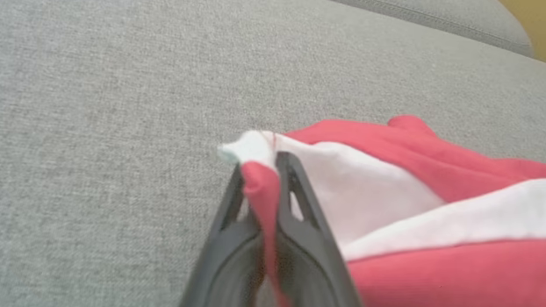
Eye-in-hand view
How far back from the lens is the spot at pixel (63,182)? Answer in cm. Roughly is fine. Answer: 15 cm
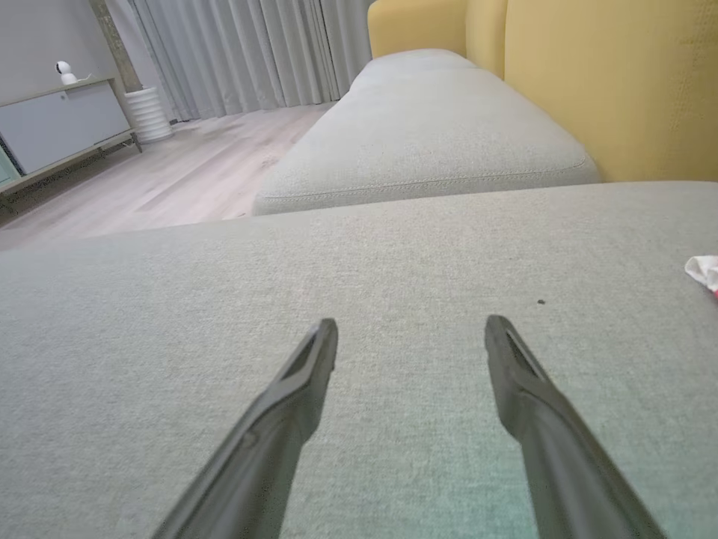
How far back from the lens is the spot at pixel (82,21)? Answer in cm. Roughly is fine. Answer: 291 cm
